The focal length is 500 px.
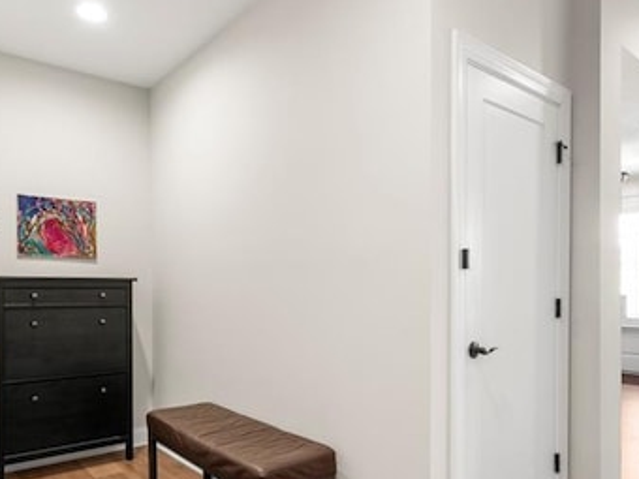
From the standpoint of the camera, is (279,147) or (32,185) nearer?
(279,147)

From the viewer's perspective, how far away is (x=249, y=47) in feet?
9.61

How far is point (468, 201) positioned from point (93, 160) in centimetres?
277

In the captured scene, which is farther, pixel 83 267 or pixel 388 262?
pixel 83 267

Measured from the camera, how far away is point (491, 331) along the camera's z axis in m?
2.10

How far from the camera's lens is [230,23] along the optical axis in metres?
3.10

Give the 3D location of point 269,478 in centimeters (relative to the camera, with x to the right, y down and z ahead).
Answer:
(-20, 93, 185)

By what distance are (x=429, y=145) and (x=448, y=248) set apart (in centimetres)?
38

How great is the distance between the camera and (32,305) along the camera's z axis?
2.92 m

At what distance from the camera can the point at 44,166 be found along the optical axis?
11.1 feet

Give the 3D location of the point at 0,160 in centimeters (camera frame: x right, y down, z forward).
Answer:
(-208, -50, 322)

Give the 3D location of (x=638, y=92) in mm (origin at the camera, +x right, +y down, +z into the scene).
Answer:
(1955, -879, 3363)

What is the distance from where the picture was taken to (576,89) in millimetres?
2646

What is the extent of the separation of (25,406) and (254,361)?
1.46 meters

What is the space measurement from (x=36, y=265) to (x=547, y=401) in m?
3.21

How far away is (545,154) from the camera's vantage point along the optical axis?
2.47m

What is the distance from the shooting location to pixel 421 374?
1826 millimetres

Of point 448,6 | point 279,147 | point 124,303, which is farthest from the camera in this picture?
point 124,303

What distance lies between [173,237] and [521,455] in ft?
8.44

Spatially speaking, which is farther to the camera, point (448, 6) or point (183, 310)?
point (183, 310)

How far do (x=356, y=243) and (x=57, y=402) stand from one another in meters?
2.20

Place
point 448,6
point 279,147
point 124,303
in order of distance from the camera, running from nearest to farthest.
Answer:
1. point 448,6
2. point 279,147
3. point 124,303

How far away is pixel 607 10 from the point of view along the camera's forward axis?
268 cm
